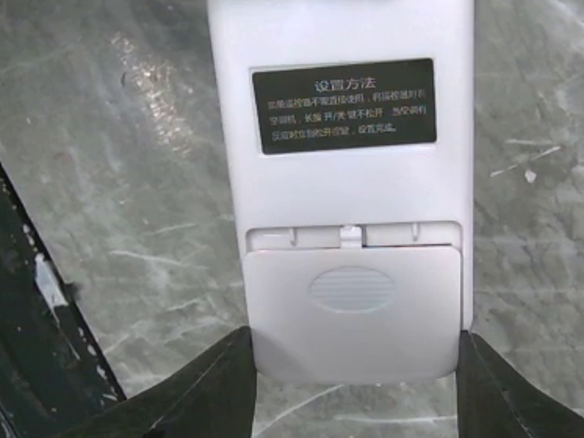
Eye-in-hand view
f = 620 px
Any idea how far the spot at (421, 100) is from the spot at (160, 96)? Answer in mm. -> The distance of the spot at (421, 100) from the spot at (160, 96) is about 232 mm.
Find the depth of the spot at (132, 96). Answer in mm. -> From where the picture was taken, the spot at (132, 96) is about 333 mm away.
How far away does the spot at (421, 100) sit from the point where this was shot? Answer in mm. -> Along the camera's viewing axis, the spot at (421, 100) is 123 mm out.
What's the depth of the spot at (539, 420) in this frame? Answer in mm. -> Seen from the camera, the spot at (539, 420) lies at a depth of 83 mm.
Is the spot at (559, 268) nearer to the camera than the spot at (357, 13), or the other way round? -> Comparing the spot at (357, 13) and the spot at (559, 268), the smaller distance from the camera belongs to the spot at (357, 13).
Estimate how far from the lens the spot at (160, 96) is. Answer in mm. -> The spot at (160, 96) sits 332 mm from the camera.
